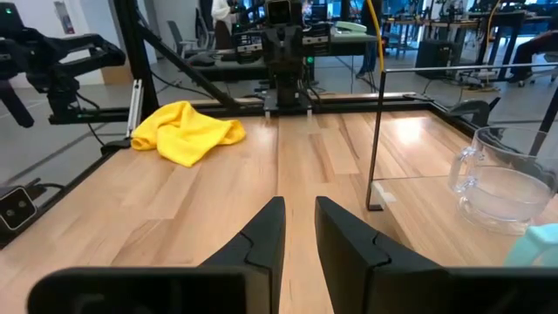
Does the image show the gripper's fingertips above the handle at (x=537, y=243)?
yes
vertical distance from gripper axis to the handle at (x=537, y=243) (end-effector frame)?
0.066m down
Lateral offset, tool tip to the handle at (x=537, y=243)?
0.167m to the right
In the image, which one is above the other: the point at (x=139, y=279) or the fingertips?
the fingertips
